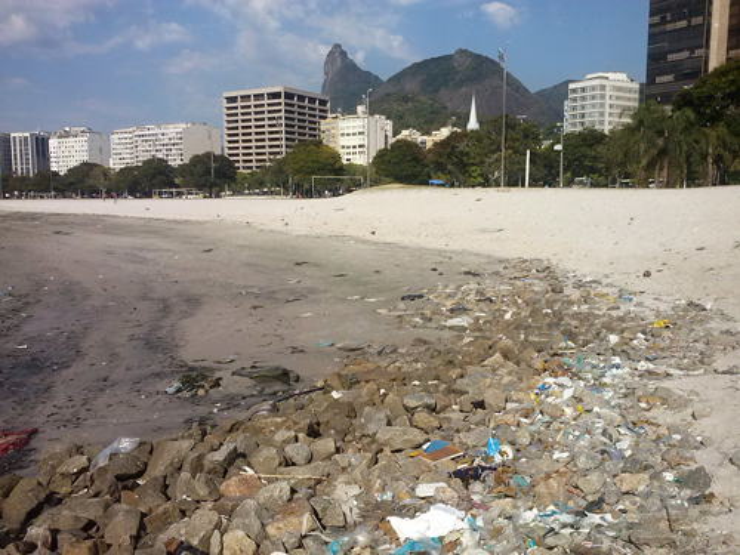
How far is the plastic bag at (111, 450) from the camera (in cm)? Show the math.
Opposite edges: (89, 466), (140, 438)
Real size: about 39.4 cm
Size in pixels = sqrt((140 - 89)^2 + (466 - 438)^2) = 58 px
Focal length: about 600 px
Distance from the camera = focal length * real size / size in pixels = 600 * 39.4 / 58 = 407.6 cm
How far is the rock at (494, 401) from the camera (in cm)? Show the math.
Opposite edges: (494, 388), (494, 412)
Real size: about 18.2 cm
Size in pixels = 412 - 388 = 24 px
Distance from the camera = focal length * real size / size in pixels = 600 * 18.2 / 24 = 455.0 cm
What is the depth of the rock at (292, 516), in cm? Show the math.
Opposite edges: (265, 530), (314, 512)
Real size: about 27.1 cm
Size in pixels = sqrt((314 - 265)^2 + (530 - 512)^2) = 52 px
Distance from the camera = focal length * real size / size in pixels = 600 * 27.1 / 52 = 312.7 cm
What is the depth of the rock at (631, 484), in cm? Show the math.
Opposite edges: (613, 481), (649, 481)
Real size: about 19.7 cm
Size in pixels = 649 - 613 = 36 px
Distance from the camera = focal length * real size / size in pixels = 600 * 19.7 / 36 = 328.3 cm
